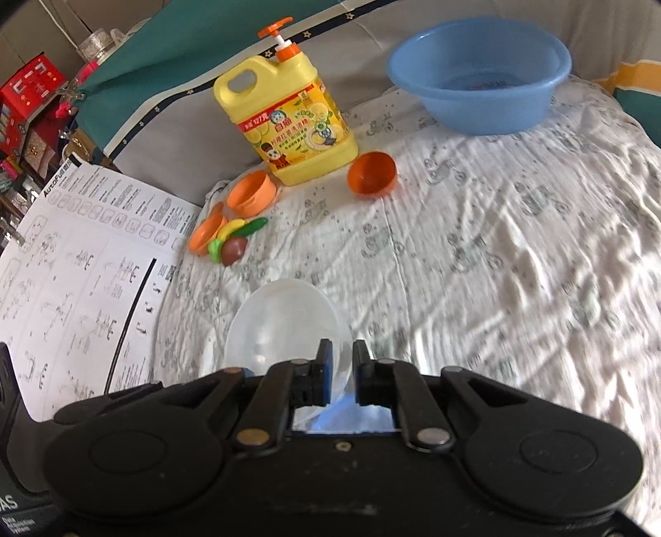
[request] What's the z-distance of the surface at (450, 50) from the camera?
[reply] 409 mm.
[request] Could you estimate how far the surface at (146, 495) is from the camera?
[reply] 33 mm.
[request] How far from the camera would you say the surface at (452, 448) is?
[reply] 52 mm.
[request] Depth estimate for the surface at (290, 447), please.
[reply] 54 mm.
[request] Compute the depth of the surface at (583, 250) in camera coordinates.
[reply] 225 mm.
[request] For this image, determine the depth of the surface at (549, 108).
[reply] 329 mm.
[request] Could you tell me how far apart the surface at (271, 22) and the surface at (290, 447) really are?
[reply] 616 mm.
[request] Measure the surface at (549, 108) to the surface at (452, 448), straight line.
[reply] 486 mm.
